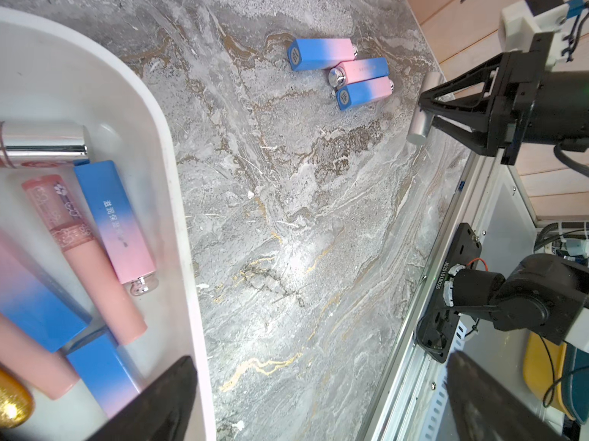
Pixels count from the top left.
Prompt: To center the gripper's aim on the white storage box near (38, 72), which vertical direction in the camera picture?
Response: Up, as the camera sees it.

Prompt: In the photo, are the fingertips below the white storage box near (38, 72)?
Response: Yep.

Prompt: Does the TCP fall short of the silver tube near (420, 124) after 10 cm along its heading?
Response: yep

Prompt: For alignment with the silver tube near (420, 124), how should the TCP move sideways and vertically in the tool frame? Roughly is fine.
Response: 11 cm right and 5 cm up to line up with the silver tube near (420, 124).

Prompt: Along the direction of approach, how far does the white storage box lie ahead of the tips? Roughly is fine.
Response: 8 cm.

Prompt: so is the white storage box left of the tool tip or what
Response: yep

